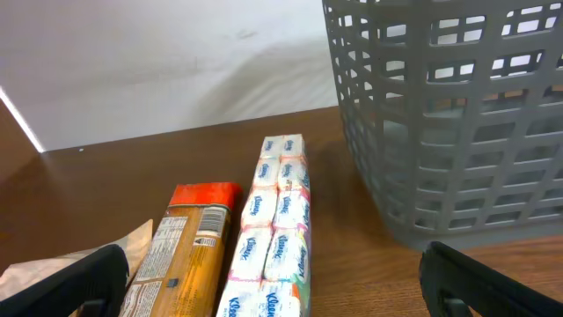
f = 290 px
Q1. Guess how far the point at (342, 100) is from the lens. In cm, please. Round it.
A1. 36 cm

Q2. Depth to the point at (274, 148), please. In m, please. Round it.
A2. 0.35 m

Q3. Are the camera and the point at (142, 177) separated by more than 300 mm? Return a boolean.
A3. true

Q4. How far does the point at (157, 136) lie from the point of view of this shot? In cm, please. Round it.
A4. 63 cm

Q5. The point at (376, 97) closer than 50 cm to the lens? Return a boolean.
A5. true

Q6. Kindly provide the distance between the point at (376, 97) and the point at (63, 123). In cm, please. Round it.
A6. 69 cm

